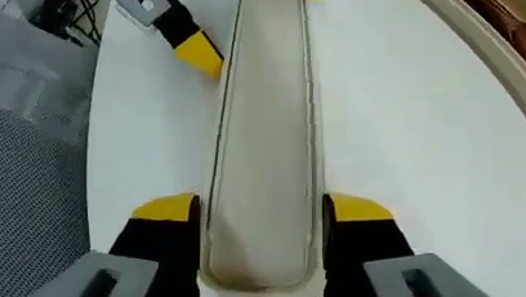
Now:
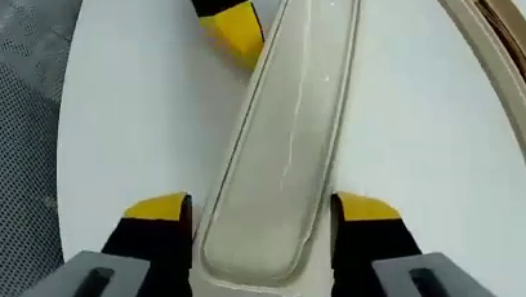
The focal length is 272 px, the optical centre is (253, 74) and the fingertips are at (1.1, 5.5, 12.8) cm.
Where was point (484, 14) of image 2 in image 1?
out of view
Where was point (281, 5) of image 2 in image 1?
[233, 25]
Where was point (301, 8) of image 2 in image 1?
[249, 20]
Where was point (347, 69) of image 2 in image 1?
[307, 66]
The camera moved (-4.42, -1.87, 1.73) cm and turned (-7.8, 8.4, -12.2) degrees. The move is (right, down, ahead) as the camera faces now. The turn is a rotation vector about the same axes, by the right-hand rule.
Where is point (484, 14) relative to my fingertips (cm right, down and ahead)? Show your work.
In image 1: out of view, so can't triangulate
Depth ≈ 15.4 cm
Right of the camera ≈ 18.3 cm
Down from the camera ≈ -4.7 cm
Offset = (right, down, depth) - fingertips = (18.3, -4.7, 15.4) - (1.1, 5.5, 12.8) = (17.2, -10.2, 2.6) cm
Would closing now pinch that exact spot? no
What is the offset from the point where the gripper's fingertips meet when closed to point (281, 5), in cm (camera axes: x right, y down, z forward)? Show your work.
In image 1: (233, 25)
Lens distortion: small
Without the rotation = (233, 25) rotated by (7.8, -8.4, 12.2) degrees = (207, -23)
Disparity in x = 207 - 281 = -74 px
Pixels from centre = 207 - 253 = -46 px
Depth = (focal length · move right - pixels from centre · move ahead) / disparity = (272 · (-4.42) - (-46) · 1.73) / (-74) = (-1202.24 - (-79.58)) / (-74) = -1122.66 / (-74) = 15.2 cm
Right of the camera = (x - centre x) · depth / focal length = (281 - 253) · 15.2 / 272 = 1.6 cm
Down from the camera = (y - centre y) · depth / focal length = (5 - 74) · 15.2 / 272 = -3.9 cm
Offset = (right, down, depth) - fingertips = (1.6, -3.9, 15.2) - (1.1, 5.5, 12.8) = (0.5, -9.4, 2.4) cm
Would closing now pinch that exact spot? no
